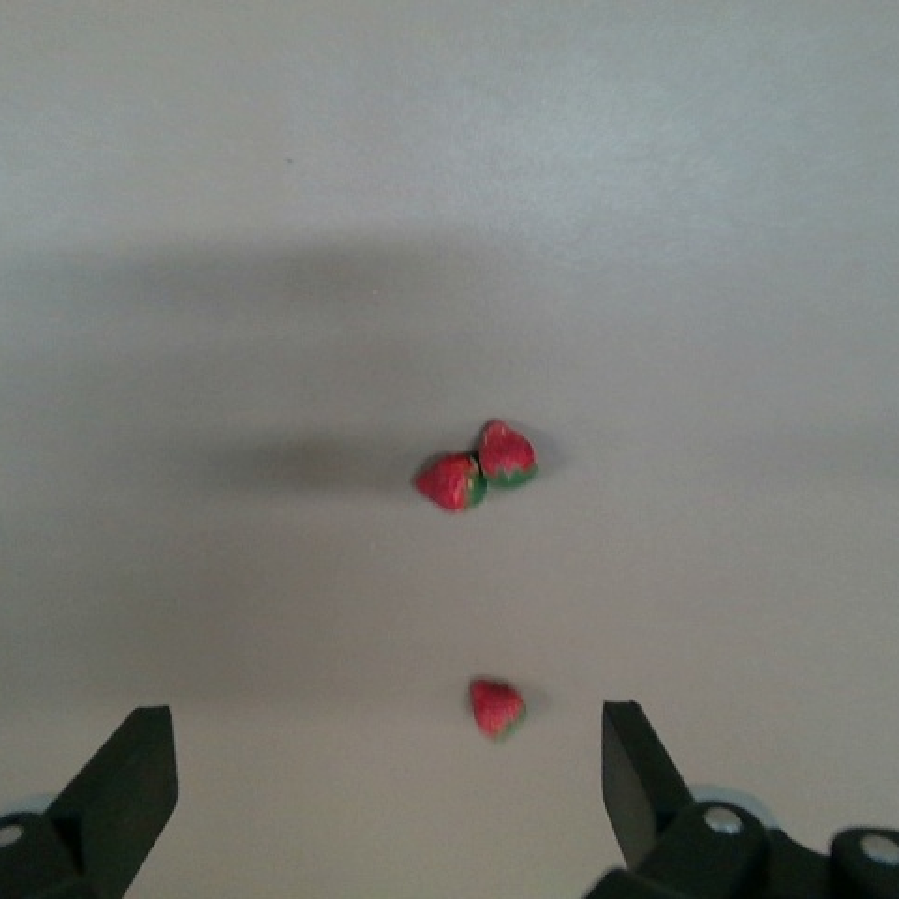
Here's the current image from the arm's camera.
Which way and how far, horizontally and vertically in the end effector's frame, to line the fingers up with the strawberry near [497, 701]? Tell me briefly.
It's 5 centimetres to the right and 12 centimetres down.
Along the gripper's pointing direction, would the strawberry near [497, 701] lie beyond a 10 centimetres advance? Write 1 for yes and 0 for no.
1
